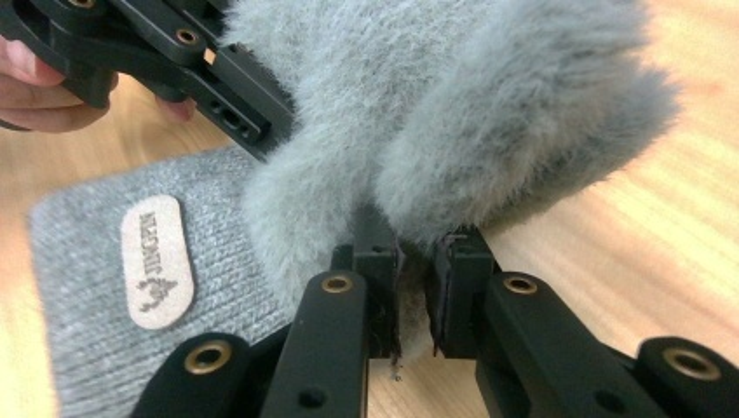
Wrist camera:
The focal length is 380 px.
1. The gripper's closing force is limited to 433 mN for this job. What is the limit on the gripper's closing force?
The closing force is limited to 433 mN.
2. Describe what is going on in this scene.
Black gripper jaws are closed around something soft, gray and furry above a light wood surface. A gray knitted item with a pale rounded patch lies to the left, and a hand is near another black mechanical part at the upper left.
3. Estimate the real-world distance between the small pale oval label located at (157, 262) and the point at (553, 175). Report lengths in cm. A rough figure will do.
18
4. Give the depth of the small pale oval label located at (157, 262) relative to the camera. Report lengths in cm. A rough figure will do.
18
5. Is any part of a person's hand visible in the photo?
Yes, part of a hand can be seen at the upper left.
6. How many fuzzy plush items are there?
There is one fuzzy plush item.
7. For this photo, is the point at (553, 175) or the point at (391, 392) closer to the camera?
point at (553, 175)
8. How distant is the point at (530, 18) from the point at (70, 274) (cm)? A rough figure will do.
22
